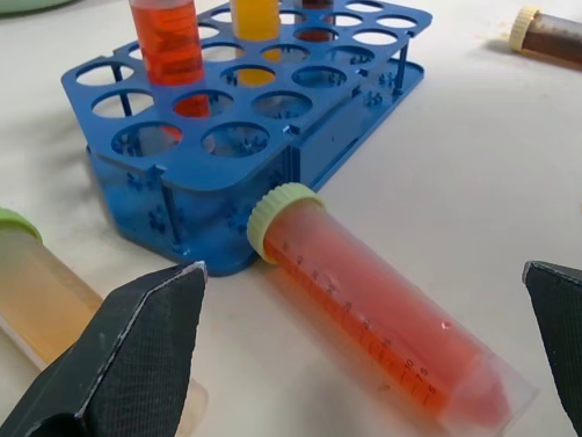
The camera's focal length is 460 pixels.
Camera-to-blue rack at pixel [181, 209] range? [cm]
20.1 cm
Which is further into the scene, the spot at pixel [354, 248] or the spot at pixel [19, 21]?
the spot at pixel [19, 21]
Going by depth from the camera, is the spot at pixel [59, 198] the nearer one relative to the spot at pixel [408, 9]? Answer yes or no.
yes
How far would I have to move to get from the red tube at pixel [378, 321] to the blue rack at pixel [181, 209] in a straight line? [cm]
10.0 cm
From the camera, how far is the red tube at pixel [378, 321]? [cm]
14.9 cm
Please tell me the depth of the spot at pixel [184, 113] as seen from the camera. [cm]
22.3 cm
